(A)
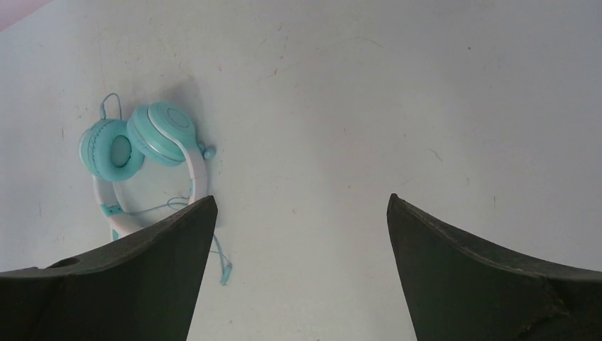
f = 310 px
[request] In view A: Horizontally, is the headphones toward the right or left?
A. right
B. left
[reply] B
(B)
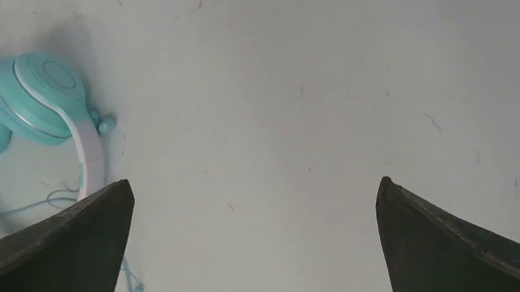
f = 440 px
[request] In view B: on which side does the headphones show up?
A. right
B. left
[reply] B
